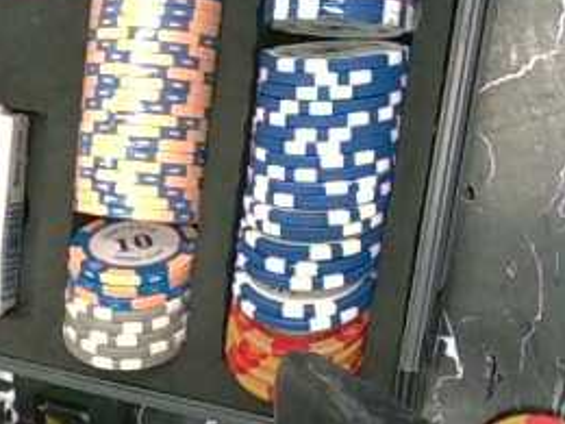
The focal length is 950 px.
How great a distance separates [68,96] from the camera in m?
0.29

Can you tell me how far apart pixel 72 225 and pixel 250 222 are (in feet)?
0.20

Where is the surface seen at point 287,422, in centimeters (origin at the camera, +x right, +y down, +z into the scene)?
(0.0, 3.2, 14.3)

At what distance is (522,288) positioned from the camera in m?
0.31

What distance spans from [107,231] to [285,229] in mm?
63

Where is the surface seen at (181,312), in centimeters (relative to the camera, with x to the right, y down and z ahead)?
(-3.1, 3.0, 27.9)

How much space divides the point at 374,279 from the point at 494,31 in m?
0.09

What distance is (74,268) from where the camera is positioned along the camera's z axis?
279 mm

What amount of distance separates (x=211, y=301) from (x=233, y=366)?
0.02 metres

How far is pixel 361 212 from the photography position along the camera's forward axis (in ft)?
0.85

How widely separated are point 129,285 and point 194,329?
0.03 metres

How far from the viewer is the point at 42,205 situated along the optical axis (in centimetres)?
29.2

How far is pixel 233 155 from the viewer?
0.28 m

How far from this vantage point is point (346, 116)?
25.4cm

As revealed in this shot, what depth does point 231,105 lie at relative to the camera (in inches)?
10.82

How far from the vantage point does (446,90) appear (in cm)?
26.2

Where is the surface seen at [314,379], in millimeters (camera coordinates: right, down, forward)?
(4, 23, 131)

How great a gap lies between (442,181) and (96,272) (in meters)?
0.10
